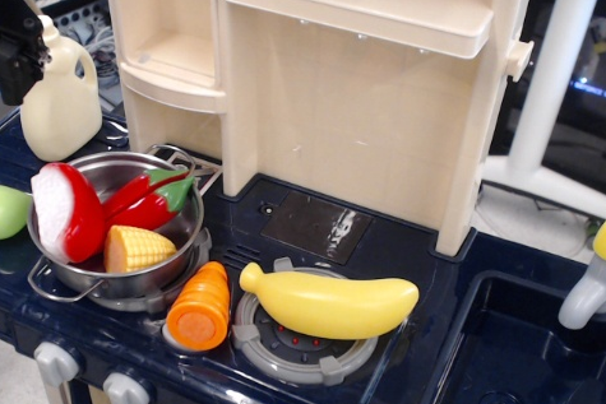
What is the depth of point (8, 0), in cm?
39.2
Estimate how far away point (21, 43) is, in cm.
40.0
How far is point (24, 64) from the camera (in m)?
0.413
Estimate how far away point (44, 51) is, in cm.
40.3
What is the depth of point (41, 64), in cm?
40.6
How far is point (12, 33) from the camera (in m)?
0.386
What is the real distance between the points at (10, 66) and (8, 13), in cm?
2.8
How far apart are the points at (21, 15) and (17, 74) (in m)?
0.034
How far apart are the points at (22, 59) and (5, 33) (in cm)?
1.6
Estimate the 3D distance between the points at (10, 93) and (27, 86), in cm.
1.7
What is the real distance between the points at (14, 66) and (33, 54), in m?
0.013
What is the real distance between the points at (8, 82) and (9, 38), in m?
0.028
